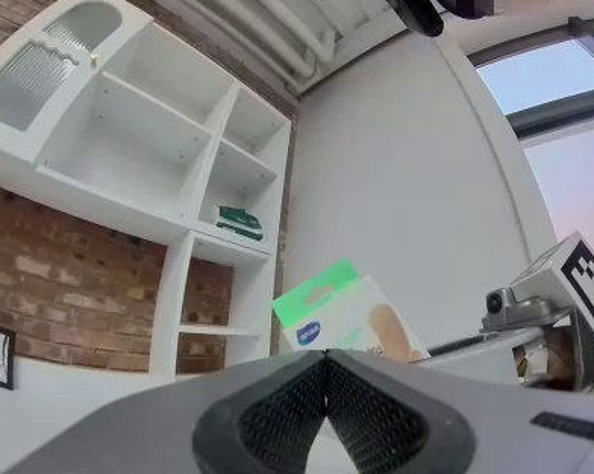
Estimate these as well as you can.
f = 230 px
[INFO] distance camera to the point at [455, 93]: 31 inches
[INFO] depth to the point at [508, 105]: 34 inches
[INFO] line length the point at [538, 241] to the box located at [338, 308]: 29 inches
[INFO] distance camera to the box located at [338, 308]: 6 inches
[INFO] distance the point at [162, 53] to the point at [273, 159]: 25 inches
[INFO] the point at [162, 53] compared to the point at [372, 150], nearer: The point at [162, 53]
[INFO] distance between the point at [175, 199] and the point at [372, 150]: 36 inches
